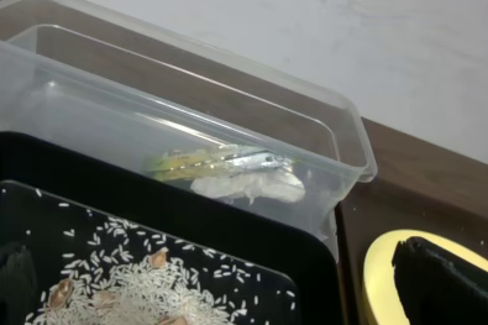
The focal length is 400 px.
Q: remaining end effector advance to the yellow plate at pixel (388,321) (m)? Digits only.
A: 0.13
Q: side-to-side offset of the yellow plate at pixel (388,321) from fingertips
Give it in m. Digits only. Count right as positive.
A: 0.13
Q: Quick one: in the hand's frame, is the yellow plate at pixel (388,321) up or down from the tool line, and how far (m)? Digits only. Use signs: + is down.
A: 0.19
